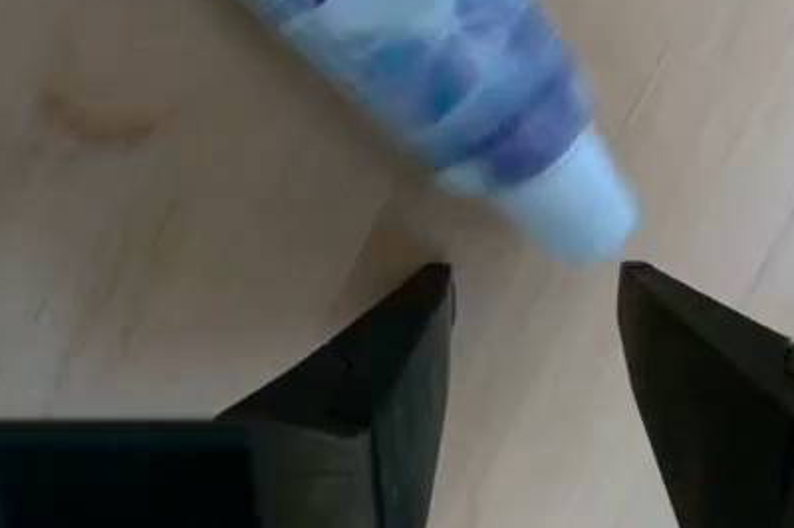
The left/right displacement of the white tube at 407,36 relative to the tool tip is 1.8 cm left.
